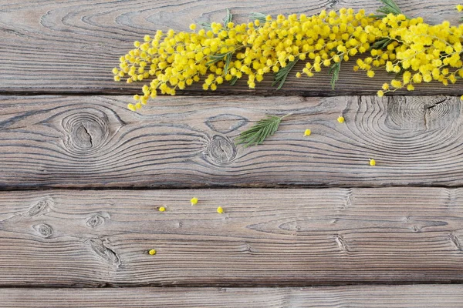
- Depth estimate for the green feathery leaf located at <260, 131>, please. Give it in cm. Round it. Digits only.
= 79
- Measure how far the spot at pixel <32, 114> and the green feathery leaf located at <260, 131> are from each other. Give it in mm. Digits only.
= 263
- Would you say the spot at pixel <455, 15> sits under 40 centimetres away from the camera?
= No
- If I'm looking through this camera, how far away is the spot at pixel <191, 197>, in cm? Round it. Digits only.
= 79
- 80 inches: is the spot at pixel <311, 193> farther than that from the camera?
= No
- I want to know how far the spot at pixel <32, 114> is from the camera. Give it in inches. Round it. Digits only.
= 31
